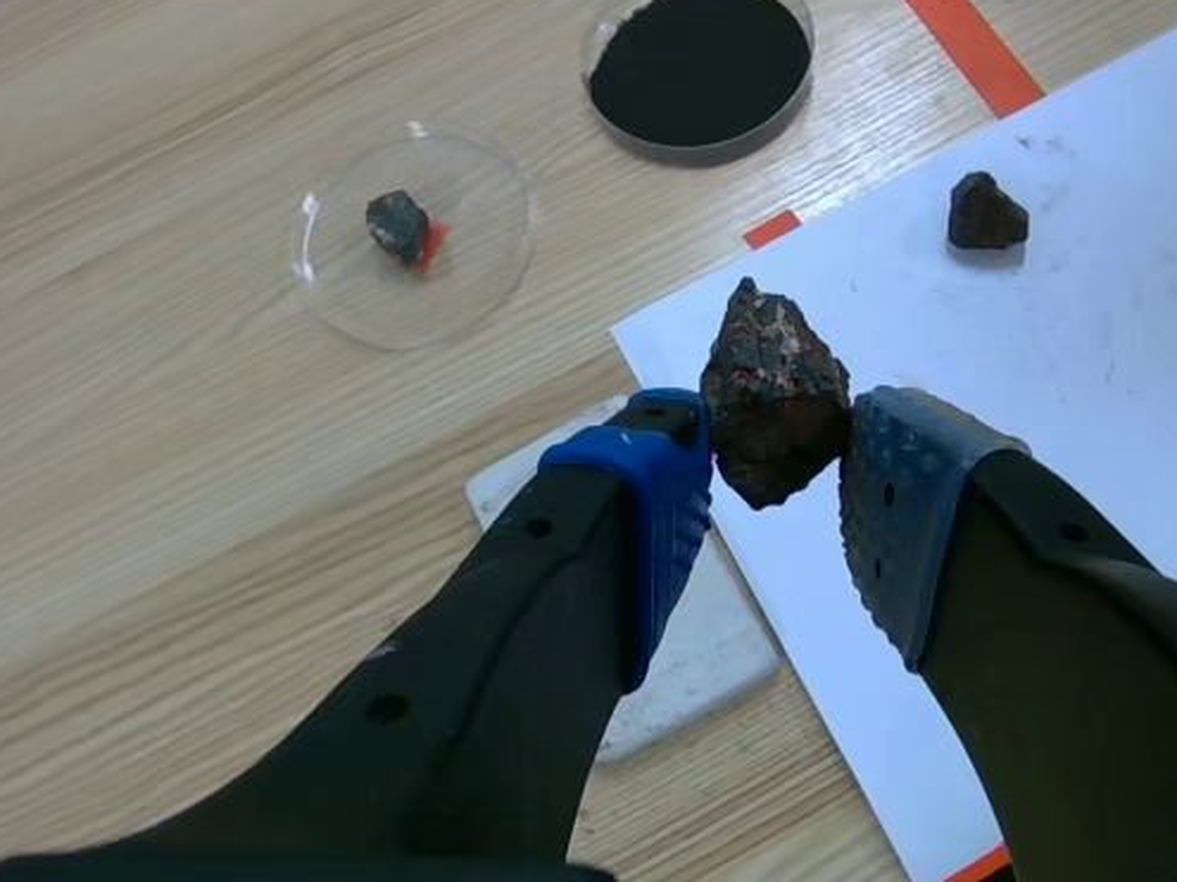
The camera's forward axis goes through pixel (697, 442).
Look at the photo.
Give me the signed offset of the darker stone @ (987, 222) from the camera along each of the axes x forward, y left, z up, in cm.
(30.7, -9.5, 7.2)
